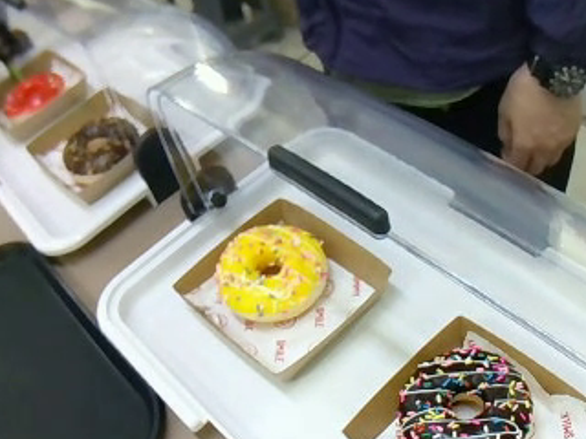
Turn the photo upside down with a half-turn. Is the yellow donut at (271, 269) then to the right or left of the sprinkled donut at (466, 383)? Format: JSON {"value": "right"}
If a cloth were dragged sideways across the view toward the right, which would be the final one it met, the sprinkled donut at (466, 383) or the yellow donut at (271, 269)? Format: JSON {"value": "the sprinkled donut"}
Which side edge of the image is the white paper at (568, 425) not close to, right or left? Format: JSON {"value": "left"}
